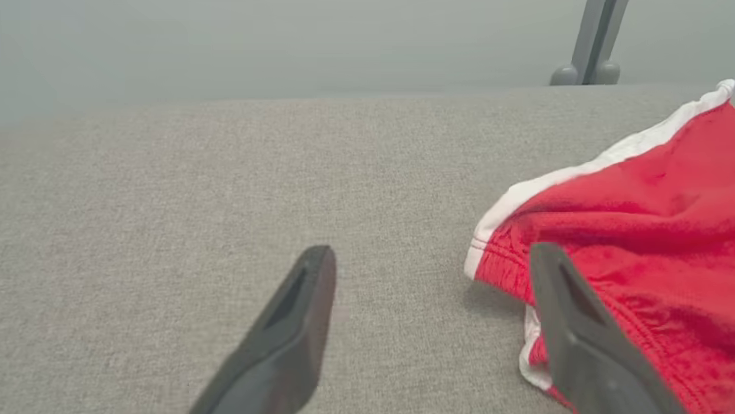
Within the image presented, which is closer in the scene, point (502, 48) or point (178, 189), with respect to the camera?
point (178, 189)

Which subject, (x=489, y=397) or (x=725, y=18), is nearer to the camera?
(x=489, y=397)

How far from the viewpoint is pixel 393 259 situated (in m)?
0.262

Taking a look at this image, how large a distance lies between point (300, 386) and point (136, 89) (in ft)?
2.247

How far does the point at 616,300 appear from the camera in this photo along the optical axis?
0.577 ft

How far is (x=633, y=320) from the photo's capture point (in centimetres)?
16.7

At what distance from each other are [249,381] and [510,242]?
161 mm

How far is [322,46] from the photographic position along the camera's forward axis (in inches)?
25.83

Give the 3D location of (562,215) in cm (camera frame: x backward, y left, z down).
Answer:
(-21.0, -8.7, 0.4)

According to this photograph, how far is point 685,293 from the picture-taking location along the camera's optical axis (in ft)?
0.546

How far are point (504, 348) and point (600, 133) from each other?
205 mm

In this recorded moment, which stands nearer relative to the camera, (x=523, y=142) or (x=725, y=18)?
(x=523, y=142)

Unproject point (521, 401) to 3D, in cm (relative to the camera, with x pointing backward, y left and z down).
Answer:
(-19.7, -6.4, 8.2)

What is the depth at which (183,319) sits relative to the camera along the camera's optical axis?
0.245m

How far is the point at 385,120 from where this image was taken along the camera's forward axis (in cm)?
38.4

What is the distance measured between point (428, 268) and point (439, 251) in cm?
1.3

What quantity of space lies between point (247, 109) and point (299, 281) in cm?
34.2

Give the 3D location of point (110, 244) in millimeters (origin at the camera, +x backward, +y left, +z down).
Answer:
(-291, 139, 21)

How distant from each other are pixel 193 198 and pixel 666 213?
0.265 meters

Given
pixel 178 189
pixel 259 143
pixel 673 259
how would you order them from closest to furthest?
pixel 673 259 → pixel 178 189 → pixel 259 143

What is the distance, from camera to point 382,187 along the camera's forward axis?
1.014 feet

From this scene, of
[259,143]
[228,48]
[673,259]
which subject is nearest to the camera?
[673,259]

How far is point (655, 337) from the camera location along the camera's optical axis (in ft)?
0.532
